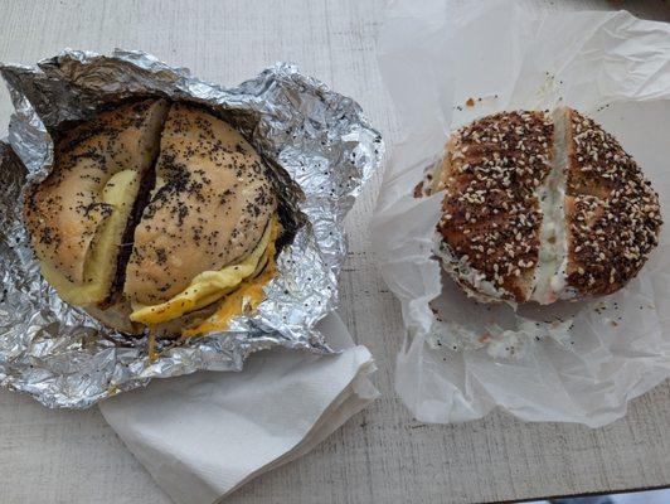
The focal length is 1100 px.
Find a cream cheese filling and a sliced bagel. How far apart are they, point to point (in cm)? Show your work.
Cream cheese filling: at (554, 222), depth ≈ 51.1 cm
Sliced bagel: at (542, 209), depth ≈ 51.2 cm
Gap in the image plane ≈ 0.8 cm
Depth gap = 51.2 − 51.1 = 0.1 cm
Distance = √(gap in the image plane² + depth gap²) = √(0.8² + 0.1²) = 0.8 cm
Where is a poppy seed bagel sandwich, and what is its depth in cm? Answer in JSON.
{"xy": [155, 221], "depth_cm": 47.8}
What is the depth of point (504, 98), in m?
0.560
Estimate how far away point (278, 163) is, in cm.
51.7
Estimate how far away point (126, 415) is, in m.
0.490
